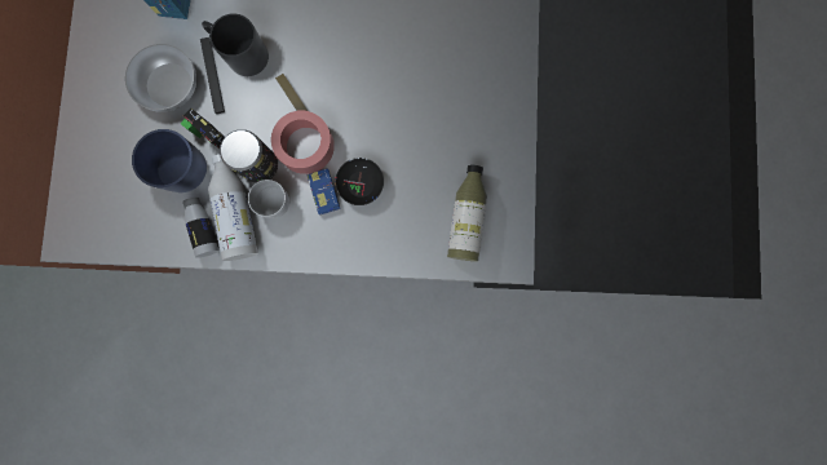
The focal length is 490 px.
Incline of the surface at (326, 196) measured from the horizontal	0°
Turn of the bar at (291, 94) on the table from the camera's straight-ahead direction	35°
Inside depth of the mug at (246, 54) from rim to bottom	3.3 inches
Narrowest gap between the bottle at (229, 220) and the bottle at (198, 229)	0.4 inches
